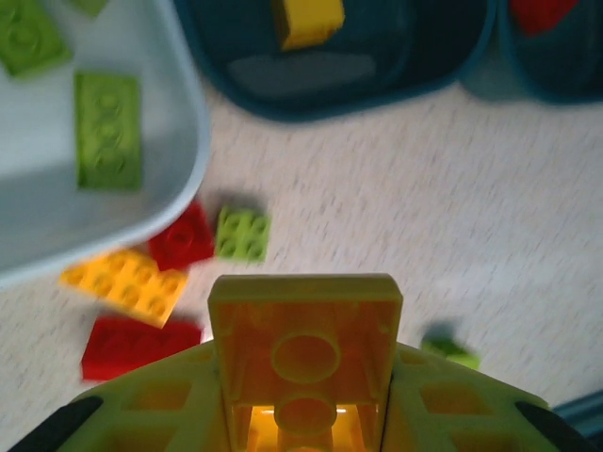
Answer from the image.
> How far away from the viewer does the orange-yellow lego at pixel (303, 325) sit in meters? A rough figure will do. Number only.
0.06
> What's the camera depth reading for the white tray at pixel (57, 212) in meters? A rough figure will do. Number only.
0.21
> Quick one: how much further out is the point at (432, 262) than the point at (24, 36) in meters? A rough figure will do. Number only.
0.10
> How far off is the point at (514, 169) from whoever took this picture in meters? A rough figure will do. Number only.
0.29
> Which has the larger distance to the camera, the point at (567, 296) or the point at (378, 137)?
point at (567, 296)
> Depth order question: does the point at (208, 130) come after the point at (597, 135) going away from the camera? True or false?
False.
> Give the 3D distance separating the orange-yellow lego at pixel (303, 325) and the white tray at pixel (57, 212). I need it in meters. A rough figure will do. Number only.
0.21
